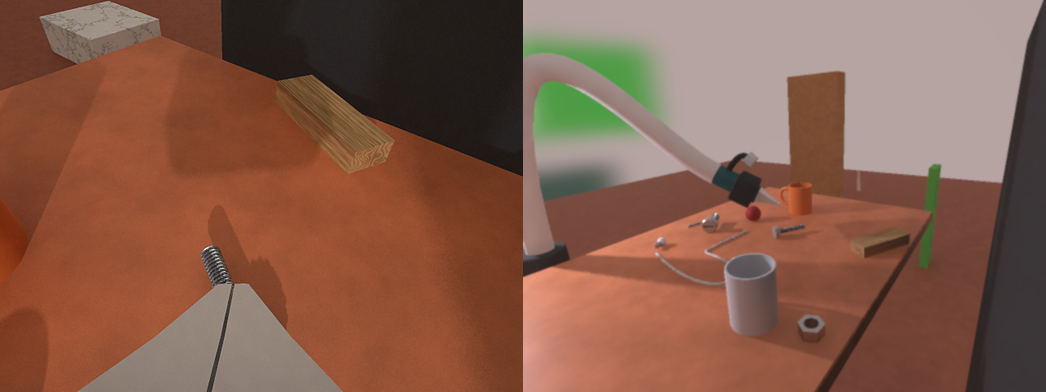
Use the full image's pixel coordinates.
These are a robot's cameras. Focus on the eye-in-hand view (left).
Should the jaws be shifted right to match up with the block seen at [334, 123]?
yes
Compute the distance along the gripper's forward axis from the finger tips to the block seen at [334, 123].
roughly 192mm
